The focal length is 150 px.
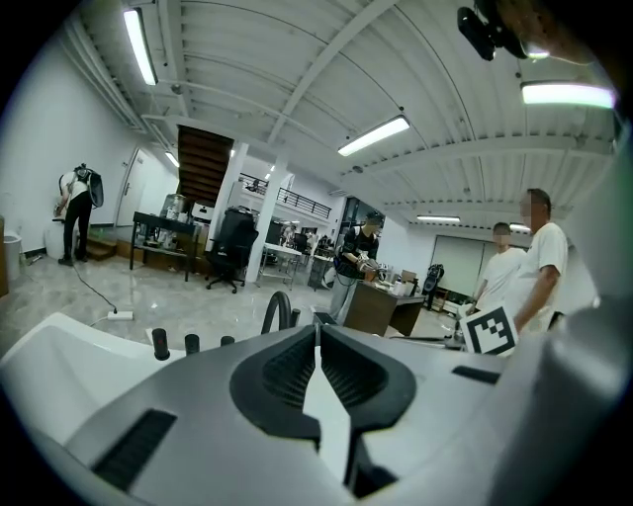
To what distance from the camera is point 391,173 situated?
280.0 cm

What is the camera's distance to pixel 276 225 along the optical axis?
338.6 centimetres

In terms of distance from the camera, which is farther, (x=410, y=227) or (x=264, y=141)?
(x=410, y=227)

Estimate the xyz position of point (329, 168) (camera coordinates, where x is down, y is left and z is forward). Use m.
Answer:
(-2.044, -0.356, 3.364)

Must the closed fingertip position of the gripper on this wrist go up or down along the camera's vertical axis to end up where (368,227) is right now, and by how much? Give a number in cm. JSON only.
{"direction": "up", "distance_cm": 32.6}

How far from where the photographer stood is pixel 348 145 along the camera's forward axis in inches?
76.66

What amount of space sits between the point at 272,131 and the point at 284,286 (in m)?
3.012

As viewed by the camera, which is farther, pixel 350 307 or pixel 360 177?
pixel 360 177

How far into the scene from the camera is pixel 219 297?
5.968 feet

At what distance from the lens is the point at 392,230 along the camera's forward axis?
5.377 metres

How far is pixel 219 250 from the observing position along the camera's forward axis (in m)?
2.695

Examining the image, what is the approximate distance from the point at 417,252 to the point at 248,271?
16.744 feet

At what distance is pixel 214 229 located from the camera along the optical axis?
8.524 feet

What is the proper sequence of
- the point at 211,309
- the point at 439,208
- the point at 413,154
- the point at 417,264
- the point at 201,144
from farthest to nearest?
the point at 417,264 → the point at 439,208 → the point at 201,144 → the point at 413,154 → the point at 211,309

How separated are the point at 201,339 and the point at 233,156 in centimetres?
328.2

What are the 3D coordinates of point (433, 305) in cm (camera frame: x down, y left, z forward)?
(176.1, -385.9, 397.5)

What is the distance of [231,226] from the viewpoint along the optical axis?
2.783 m

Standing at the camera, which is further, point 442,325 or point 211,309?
point 442,325

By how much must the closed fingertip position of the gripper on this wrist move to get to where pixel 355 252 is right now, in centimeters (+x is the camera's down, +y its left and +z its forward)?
(-4.8, -45.6, 157.8)

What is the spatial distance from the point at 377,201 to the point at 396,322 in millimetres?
3656

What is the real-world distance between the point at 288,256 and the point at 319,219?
2.818 m

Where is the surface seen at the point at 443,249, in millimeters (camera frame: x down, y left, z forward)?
(-81, -4186, 4006)

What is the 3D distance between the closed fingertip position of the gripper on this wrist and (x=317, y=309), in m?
2.449

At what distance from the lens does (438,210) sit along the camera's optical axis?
10.444 feet

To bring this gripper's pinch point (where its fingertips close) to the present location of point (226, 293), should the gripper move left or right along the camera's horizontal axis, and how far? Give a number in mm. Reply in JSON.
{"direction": "left", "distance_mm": 1351}

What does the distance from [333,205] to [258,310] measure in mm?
4566

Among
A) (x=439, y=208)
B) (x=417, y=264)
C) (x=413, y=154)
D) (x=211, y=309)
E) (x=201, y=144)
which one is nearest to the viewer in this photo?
(x=211, y=309)
